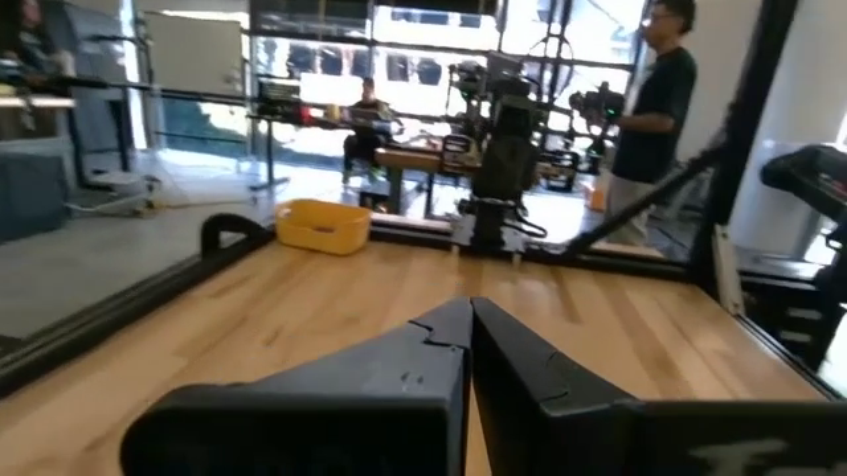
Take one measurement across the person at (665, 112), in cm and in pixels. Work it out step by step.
Actual size ≈ 25.9 cm
Opposite edges: (633, 104), (685, 118)
Size in pixels = √((685 − 633)² + (118 − 104)²) = 54 px
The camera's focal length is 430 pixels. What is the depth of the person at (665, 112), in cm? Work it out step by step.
Distance from the camera = focal length × actual size ÷ size in pixels = 430 × 25.9 ÷ 54 = 206.2 cm
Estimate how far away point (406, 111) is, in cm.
420.3
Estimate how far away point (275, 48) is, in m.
4.11
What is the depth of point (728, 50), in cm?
350.7
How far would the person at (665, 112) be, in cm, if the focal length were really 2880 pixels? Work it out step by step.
Distance from the camera = focal length × actual size ÷ size in pixels = 2880 × 25.9 ÷ 54 = 1381.3 cm
